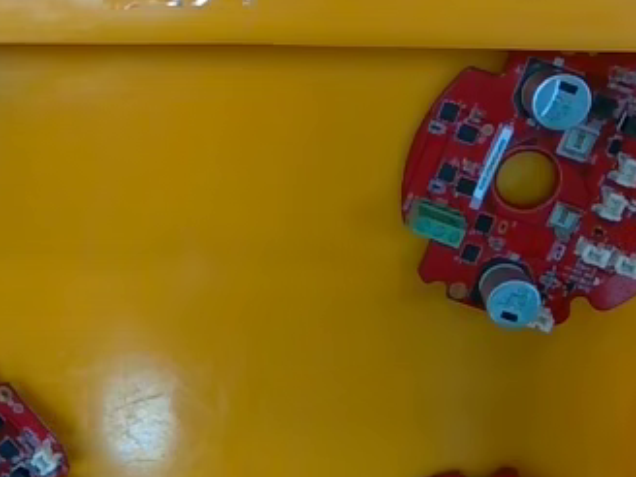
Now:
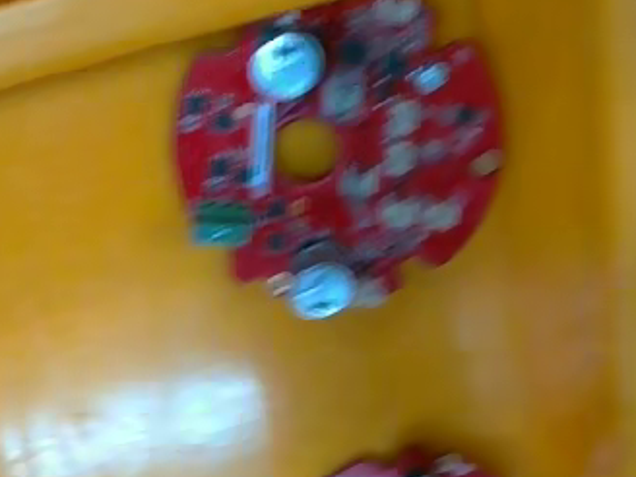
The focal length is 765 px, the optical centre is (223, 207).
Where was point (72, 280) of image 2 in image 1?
[274, 239]
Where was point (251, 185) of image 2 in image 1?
[471, 196]
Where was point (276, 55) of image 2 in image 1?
[555, 89]
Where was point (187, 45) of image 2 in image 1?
[457, 60]
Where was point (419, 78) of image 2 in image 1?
out of view
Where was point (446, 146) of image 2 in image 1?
out of view
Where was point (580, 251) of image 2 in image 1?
out of view
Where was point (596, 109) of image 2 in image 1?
out of view
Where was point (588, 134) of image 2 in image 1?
out of view
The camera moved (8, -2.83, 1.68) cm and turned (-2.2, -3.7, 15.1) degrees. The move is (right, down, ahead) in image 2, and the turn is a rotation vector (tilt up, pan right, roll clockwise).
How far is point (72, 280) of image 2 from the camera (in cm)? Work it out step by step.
In image 1: (274, 239)
Lens distortion: small
With the camera's turn undone = (274, 239) rotated by (2.2, 3.7, -15.1) degrees = (326, 189)
Disparity in x = 326 - 72 = 254 px
Pixels from centre = 326 - 223 = 103 px
Depth = (focal length * move right - pixels from centre * move ahead) / disparity = (765 * 8 - 103 * 1.68) / 254 = (6120 - 173.04) / 254 = 5946.96 / 254 = 23.4 cm
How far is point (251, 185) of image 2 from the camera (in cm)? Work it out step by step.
In image 1: (471, 196)
Lens distortion: small
With the camera's turn undone = (471, 196) rotated by (2.2, 3.7, -15.1) degrees = (511, 94)
Disparity in x = 511 - 251 = 260 px
Pixels from centre = 511 - 223 = 288 px
Depth = (focal length * move right - pixels from centre * move ahead) / disparity = (765 * 8 - 288 * 1.68) / 260 = (6120 - 483.84) / 260 = 5636.16 / 260 = 21.7 cm
